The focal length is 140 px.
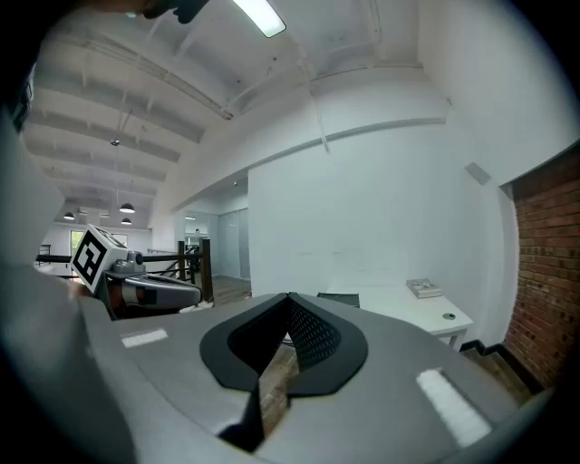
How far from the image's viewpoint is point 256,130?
1572 millimetres

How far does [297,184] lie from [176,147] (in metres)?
3.864

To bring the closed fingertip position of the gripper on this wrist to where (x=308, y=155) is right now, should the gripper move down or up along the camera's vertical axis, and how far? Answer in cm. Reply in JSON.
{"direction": "up", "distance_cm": 77.2}

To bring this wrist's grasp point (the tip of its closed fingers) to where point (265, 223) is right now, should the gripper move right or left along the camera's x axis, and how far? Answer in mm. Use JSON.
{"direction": "left", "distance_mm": 262}

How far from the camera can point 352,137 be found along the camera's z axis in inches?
41.38

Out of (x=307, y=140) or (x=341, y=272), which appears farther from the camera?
(x=307, y=140)

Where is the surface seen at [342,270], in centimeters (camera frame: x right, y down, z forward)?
(41.0, 34.0, 104.3)

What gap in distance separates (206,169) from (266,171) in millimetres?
1439

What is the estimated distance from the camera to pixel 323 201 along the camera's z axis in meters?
1.157

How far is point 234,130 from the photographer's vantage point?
1829mm

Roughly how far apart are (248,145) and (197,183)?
4.571ft

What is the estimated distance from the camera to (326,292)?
3.516 ft

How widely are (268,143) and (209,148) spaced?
1.568 metres

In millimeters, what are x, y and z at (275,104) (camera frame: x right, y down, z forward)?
(-223, -1694, 1483)

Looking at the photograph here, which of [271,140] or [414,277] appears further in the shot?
[271,140]

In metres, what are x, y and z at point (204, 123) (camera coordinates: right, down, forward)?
(-1.821, -2.197, 2.154)

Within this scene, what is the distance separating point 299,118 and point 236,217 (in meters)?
3.574

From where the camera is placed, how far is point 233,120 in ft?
6.210

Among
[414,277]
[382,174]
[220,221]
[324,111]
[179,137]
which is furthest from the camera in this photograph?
[220,221]

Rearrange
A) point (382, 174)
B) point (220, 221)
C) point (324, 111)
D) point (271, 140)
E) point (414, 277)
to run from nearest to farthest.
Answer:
point (414, 277) → point (382, 174) → point (324, 111) → point (271, 140) → point (220, 221)

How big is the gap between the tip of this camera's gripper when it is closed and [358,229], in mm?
1046

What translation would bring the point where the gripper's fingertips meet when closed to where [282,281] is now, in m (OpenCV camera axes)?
(-0.083, 0.468, 1.187)

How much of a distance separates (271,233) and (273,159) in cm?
82.7

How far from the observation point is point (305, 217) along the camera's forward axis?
4.008 ft

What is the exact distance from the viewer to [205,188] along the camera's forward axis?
6.678 ft

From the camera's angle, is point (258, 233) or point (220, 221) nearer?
point (258, 233)

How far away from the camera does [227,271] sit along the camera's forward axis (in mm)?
4291
